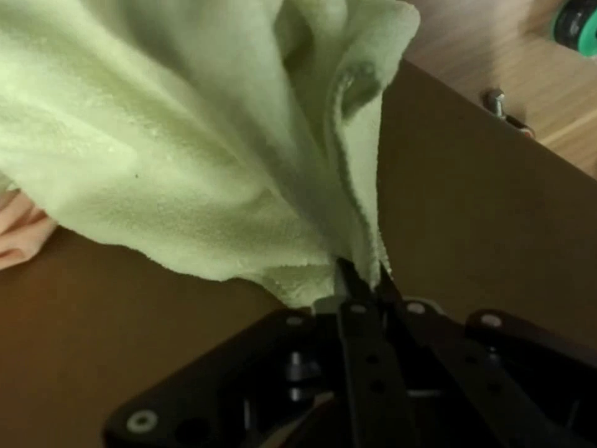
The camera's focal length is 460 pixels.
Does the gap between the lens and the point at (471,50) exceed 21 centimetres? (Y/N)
Y
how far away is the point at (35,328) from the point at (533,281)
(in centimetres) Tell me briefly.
About 25.8 centimetres apart.
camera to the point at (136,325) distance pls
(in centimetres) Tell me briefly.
I'd say 23.9 centimetres.
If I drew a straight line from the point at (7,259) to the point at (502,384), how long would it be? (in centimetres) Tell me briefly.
Around 28.9 centimetres, point to point.
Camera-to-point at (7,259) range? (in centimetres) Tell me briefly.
Roughly 27.7 centimetres from the viewpoint.
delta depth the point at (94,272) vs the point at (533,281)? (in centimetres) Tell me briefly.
That's about 10.1 centimetres.
